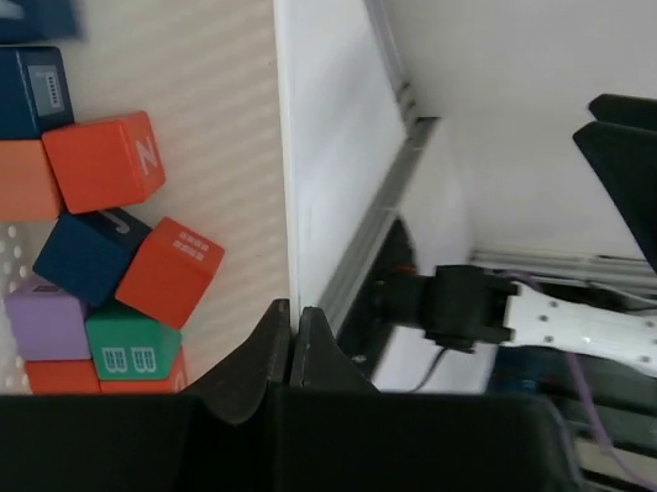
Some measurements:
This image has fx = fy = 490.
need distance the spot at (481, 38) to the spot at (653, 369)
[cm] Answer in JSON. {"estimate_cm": 41.1}
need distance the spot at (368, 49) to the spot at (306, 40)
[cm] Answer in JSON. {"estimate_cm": 12.4}
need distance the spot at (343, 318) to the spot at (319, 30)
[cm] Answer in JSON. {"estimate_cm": 28.4}
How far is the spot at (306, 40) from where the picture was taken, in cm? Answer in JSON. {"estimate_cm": 44.3}
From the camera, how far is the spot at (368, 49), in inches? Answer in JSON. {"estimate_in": 21.4}
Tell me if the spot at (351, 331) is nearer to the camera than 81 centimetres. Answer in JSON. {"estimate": true}
